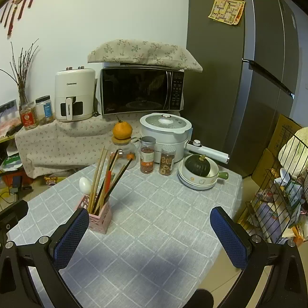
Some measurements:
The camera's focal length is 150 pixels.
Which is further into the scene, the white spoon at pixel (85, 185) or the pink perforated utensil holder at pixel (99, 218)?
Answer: The white spoon lies farther out.
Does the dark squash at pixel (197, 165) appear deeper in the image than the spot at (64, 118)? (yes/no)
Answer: No
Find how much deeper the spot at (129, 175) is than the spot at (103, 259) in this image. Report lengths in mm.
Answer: The spot at (129, 175) is 302mm farther back.
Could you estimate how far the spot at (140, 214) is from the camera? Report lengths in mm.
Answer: Looks like 437mm.
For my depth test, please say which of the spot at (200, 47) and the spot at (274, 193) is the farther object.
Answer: I think the spot at (200, 47).
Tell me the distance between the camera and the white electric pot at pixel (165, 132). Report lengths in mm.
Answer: 571mm, roughly.
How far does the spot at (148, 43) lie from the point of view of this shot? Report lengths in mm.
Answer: I'd estimate 561mm.
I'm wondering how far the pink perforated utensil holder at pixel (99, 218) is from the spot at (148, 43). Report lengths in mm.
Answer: About 742mm apart.
